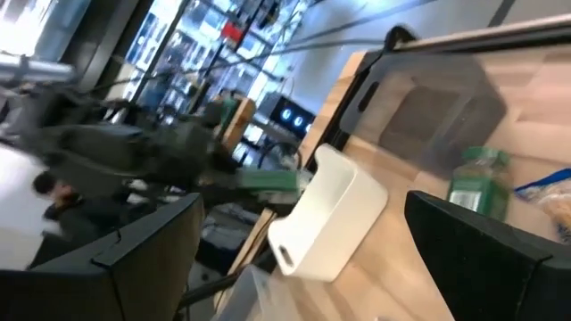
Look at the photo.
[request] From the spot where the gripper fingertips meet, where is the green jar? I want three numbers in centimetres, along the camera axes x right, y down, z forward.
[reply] [18.6, 0.9, 17.8]
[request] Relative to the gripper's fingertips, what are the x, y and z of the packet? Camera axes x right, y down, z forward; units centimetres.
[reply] [20.6, 1.0, 12.8]
